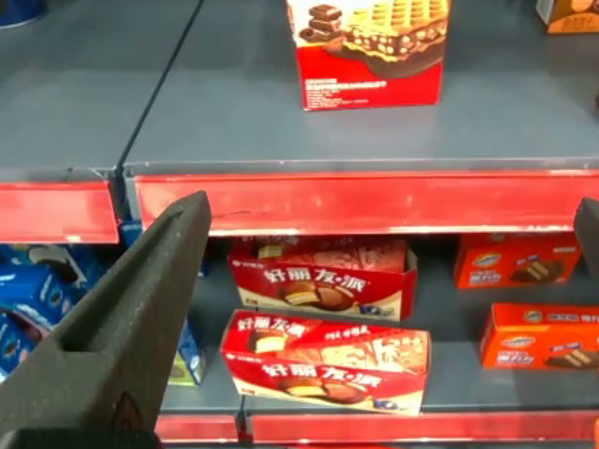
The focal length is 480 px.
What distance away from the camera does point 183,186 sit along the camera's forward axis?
0.305 m

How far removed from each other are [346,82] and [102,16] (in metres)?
0.268

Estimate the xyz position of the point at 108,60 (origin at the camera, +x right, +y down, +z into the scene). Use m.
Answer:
(-0.150, -0.131, 0.398)

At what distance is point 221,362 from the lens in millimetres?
651

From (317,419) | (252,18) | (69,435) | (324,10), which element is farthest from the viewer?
(317,419)

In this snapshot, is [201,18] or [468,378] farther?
[468,378]

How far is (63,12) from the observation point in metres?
0.465

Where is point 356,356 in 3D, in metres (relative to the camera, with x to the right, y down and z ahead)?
(0.064, 0.145, 0.518)

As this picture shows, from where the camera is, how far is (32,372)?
0.074m

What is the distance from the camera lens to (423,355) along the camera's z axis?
51.2cm

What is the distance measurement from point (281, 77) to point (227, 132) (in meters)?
0.075

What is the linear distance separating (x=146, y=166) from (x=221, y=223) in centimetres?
5.7

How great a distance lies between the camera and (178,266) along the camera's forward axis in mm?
102

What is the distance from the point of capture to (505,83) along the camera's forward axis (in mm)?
337

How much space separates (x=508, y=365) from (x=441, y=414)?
0.368 feet

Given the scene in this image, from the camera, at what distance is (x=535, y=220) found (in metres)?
0.287

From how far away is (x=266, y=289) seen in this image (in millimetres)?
670

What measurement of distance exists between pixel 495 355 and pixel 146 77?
506mm

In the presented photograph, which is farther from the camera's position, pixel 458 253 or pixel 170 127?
pixel 458 253

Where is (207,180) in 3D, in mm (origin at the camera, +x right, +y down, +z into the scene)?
(-56, -27, 302)

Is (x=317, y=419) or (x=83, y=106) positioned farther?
(x=317, y=419)

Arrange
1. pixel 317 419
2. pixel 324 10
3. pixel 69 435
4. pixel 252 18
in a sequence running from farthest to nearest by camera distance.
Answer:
pixel 317 419 → pixel 252 18 → pixel 324 10 → pixel 69 435

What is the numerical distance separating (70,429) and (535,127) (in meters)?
0.313
